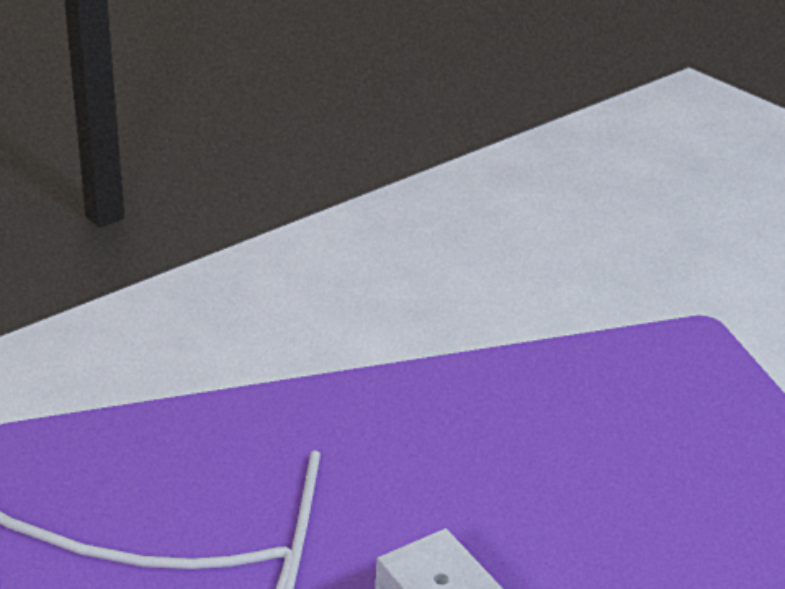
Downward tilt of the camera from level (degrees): 34
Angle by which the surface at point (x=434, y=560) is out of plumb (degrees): 90
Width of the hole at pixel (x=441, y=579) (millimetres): 8
